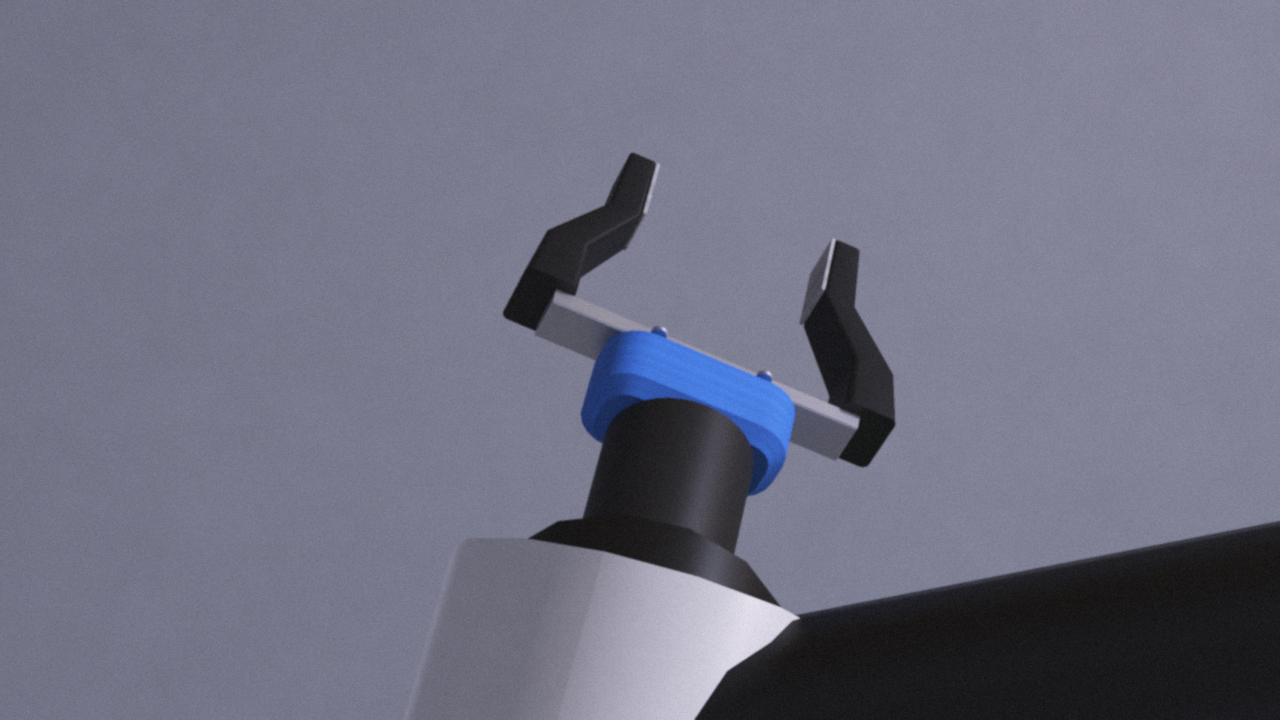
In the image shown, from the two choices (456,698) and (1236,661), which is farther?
(456,698)

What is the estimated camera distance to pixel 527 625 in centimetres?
82.7

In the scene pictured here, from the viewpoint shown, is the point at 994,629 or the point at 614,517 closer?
the point at 994,629

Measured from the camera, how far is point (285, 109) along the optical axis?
2.27 meters

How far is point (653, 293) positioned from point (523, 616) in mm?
1407

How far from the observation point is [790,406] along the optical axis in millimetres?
971

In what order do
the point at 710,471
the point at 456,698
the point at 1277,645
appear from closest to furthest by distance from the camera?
1. the point at 1277,645
2. the point at 456,698
3. the point at 710,471

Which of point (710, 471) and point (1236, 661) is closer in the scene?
point (1236, 661)

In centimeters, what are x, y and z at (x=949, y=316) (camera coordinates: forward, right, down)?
(222.7, 20.9, -2.9)

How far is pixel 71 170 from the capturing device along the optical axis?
7.393 feet

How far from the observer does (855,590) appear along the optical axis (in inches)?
85.74

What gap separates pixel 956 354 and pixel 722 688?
141.4cm

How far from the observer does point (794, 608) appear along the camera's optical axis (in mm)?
2175

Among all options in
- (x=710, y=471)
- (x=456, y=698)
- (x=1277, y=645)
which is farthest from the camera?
(x=710, y=471)

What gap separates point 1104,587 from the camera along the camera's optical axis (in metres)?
0.81

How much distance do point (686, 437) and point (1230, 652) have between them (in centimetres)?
20.3

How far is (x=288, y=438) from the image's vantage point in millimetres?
2204

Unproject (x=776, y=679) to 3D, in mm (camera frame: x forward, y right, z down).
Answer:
(818, 34, 79)

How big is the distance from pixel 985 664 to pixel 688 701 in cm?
7.5

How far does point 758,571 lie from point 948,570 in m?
0.13

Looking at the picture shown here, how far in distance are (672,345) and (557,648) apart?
0.16 meters

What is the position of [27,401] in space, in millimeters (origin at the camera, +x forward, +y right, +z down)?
(2211, -410, 28)

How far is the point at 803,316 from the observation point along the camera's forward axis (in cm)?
102.6
